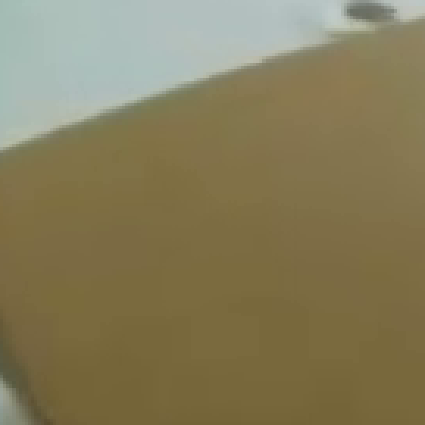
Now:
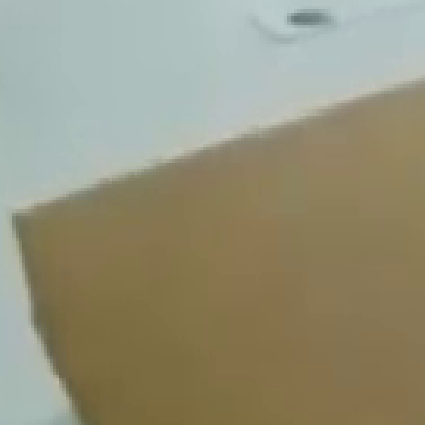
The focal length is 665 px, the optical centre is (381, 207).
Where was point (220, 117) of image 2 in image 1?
hidden
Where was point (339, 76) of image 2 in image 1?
hidden
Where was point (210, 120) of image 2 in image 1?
hidden
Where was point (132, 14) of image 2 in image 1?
out of view
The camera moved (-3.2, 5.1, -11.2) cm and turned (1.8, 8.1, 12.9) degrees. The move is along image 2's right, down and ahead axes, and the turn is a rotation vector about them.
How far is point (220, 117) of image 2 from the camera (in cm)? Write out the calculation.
Match in image 1: hidden, so can't triangulate
Depth by eye ≈ 42.3 cm
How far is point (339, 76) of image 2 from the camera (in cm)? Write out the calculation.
Match in image 1: hidden, so can't triangulate
Depth by eye ≈ 47.5 cm
